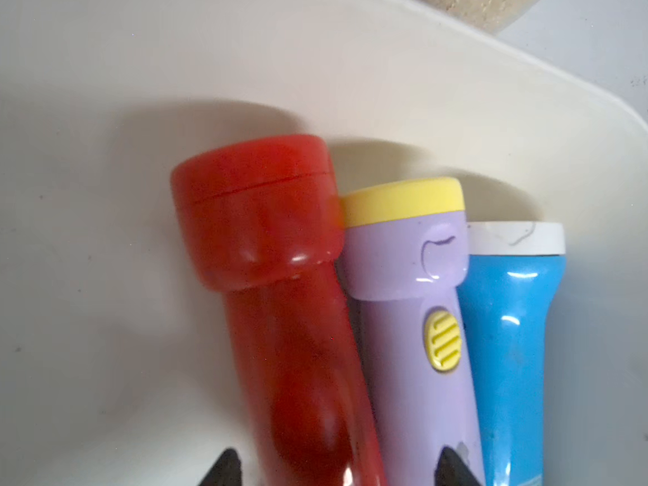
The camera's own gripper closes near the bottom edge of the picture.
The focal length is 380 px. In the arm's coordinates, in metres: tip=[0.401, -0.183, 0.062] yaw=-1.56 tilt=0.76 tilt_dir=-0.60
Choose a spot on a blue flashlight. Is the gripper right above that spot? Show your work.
Blue flashlight: at (511, 329)
Spot straight below the gripper: (323, 453)
Error right in the image: about 0.074 m
Error up in the image: about 0.029 m
Image right, in the arm's axes = (cos(yaw), sin(yaw)) = (cos(-1.56), sin(-1.56)) = (0.011, -1.000)
Image up, in the arm's axes = (-sin(yaw), cos(yaw)) = (1.000, 0.011)
Move = error right * image right + error up * image up = 0.074 * (0.011, -1.000) + 0.029 * (1.000, 0.011) = (0.030, -0.074) m
New position = tip + move = (0.401, -0.183) + (0.030, -0.074) = (0.431, -0.257) m
Distance to move = sqrt(0.030^2 + (-0.074)^2) = 0.080 m
Lined up (within 0.02 m)? 0.080 >= 0.02, so no
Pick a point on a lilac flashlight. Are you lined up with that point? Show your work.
Lilac flashlight: at (405, 329)
Spot straight below the gripper: (323, 453)
Error right in the image: about 0.026 m
Error up in the image: about 0.031 m
Image right, in the arm's axes = (cos(yaw), sin(yaw)) = (cos(-1.56), sin(-1.56)) = (0.011, -1.000)
Image up, in the arm's axes = (-sin(yaw), cos(yaw)) = (1.000, 0.011)
Move = error right * image right + error up * image up = 0.026 * (0.011, -1.000) + 0.031 * (1.000, 0.011) = (0.031, -0.026) m
New position = tip + move = (0.401, -0.183) + (0.031, -0.026) = (0.432, -0.209) m
Distance to move = sqrt(0.031^2 + (-0.026)^2) = 0.040 m
Lined up (within 0.02 m)? 0.040 >= 0.02, so no
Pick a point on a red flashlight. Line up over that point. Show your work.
Red flashlight: at (266, 248)
Spot straight below the gripper: (323, 453)
Error right in the image: about -0.018 m
Error up in the image: about 0.051 m
Image right, in the arm's axes = (cos(yaw), sin(yaw)) = (cos(-1.56), sin(-1.56)) = (0.011, -1.000)
Image up, in the arm's axes = (-sin(yaw), cos(yaw)) = (1.000, 0.011)
Move = error right * image right + error up * image up = -0.018 * (0.011, -1.000) + 0.051 * (1.000, 0.011) = (0.051, 0.019) m
New position = tip + move = (0.401, -0.183) + (0.051, 0.019) = (0.452, -0.164) m
Distance to move = sqrt(0.051^2 + 0.019^2) = 0.054 m
Lined up to begin with (within 0.02 m)? 0.054 >= 0.02, so no
